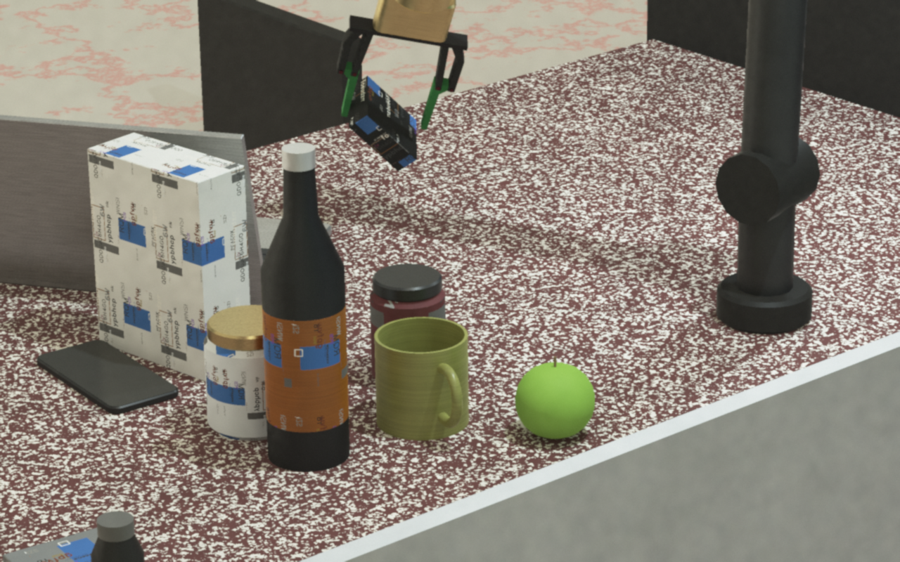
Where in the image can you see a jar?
(236,373)

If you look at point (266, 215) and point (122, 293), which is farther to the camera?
point (266, 215)

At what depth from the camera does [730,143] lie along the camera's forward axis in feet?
11.415

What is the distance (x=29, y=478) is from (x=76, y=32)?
441.3cm

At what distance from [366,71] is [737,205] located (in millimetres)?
3801

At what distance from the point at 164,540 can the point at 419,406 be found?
300 millimetres

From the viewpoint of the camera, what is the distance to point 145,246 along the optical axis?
284.5cm

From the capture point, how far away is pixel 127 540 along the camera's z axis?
2.340m

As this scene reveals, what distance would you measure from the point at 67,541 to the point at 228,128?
138.17 inches

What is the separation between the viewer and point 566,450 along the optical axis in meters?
2.689

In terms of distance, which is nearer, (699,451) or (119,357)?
(699,451)

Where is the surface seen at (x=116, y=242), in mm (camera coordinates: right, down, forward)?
(-331, -38, 2874)

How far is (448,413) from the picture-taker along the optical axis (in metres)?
2.712

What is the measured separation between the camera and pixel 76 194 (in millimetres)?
2991

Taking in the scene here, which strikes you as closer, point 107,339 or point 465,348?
point 465,348

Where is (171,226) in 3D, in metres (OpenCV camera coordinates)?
(-0.270, -0.053, 2.810)

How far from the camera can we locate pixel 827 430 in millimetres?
2232

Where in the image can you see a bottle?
(304, 329)

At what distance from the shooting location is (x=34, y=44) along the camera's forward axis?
22.567 ft
